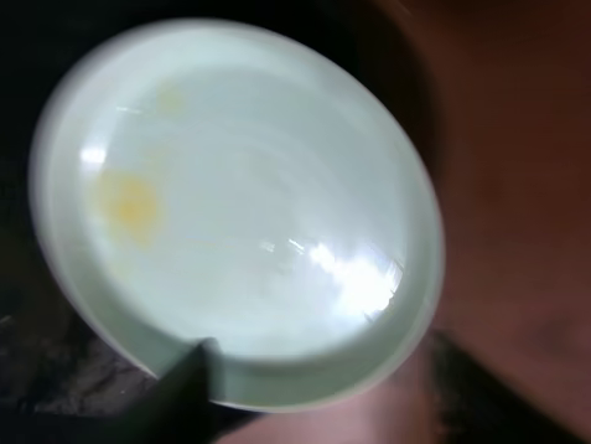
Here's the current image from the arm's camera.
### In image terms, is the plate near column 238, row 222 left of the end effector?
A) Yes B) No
A) Yes

